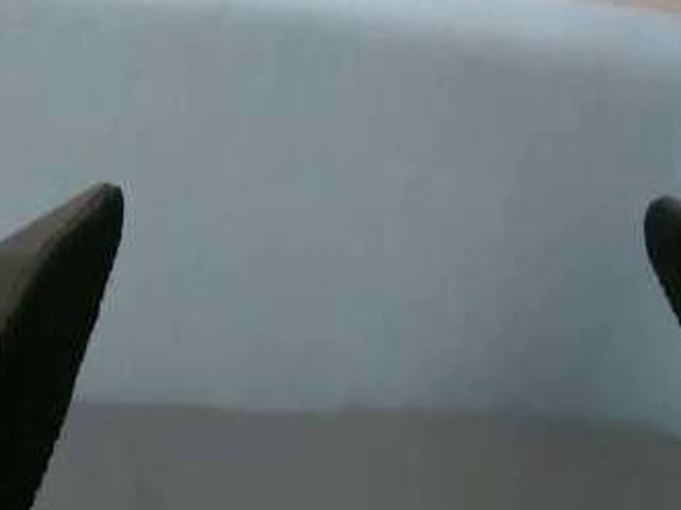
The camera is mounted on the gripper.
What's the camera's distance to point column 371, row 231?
Looks like 77.0 cm.

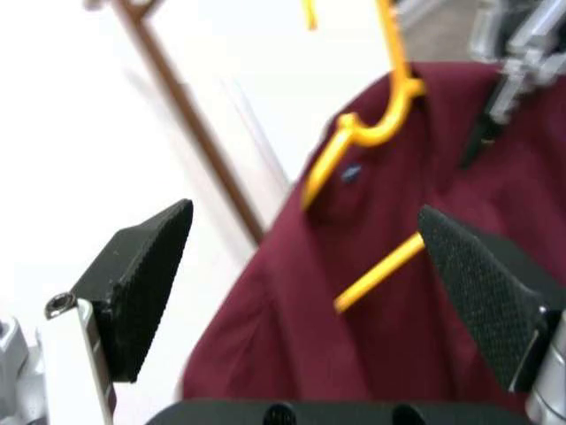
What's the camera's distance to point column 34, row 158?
Looks like 50.9 cm.

